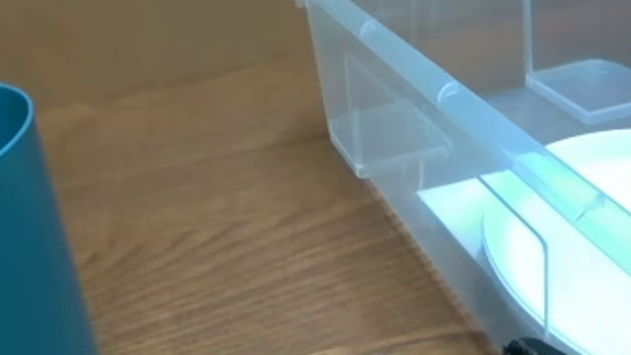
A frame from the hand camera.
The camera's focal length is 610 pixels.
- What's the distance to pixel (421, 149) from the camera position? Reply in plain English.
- It's about 31.9 cm away.
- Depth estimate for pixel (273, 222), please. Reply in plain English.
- 40.0 cm or so.
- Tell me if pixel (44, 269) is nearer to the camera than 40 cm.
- Yep.
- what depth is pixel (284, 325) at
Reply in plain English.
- It's about 32.7 cm away.
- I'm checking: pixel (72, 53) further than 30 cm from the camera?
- Yep.
